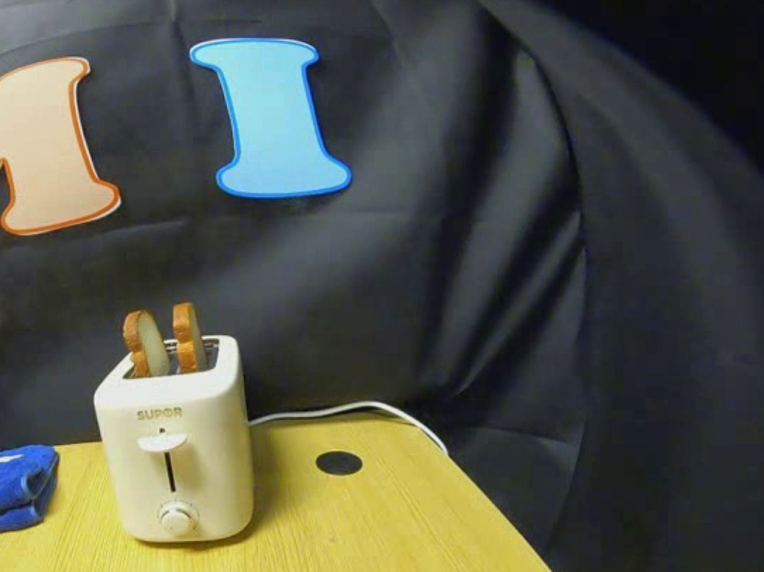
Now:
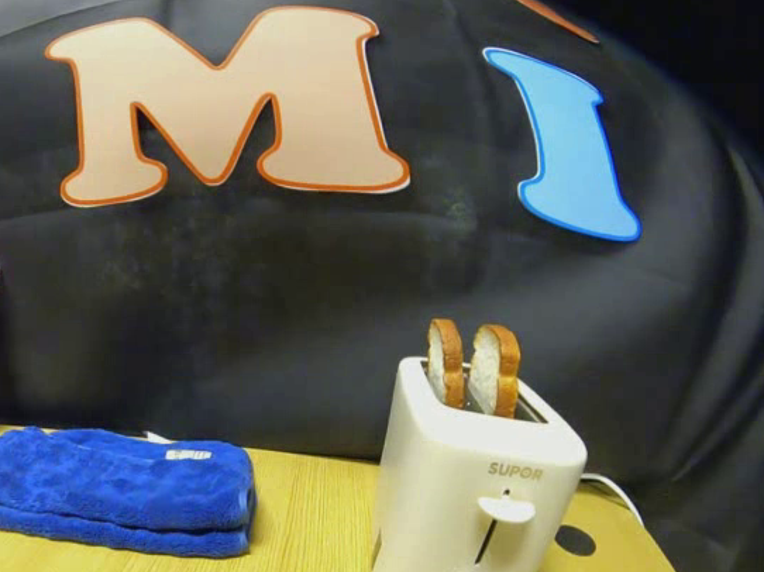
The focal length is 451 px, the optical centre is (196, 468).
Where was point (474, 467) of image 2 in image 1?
[129, 418]
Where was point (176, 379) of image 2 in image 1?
out of view
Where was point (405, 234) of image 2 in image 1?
[128, 245]
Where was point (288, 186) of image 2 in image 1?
[27, 233]
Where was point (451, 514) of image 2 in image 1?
[132, 458]
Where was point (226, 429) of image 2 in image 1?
[37, 434]
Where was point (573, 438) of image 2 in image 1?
[228, 376]
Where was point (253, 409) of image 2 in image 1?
[53, 414]
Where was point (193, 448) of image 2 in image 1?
[10, 454]
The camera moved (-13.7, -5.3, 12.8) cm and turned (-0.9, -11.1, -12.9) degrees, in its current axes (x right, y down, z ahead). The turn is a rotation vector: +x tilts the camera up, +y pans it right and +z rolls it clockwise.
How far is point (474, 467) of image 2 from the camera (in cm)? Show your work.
In image 1: (129, 418)
Lens distortion: too large to triangulate
Depth by eye: about 23.2 cm
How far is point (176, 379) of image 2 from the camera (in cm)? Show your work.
In image 1: out of view, so can't triangulate
Depth by eye: about 58.6 cm
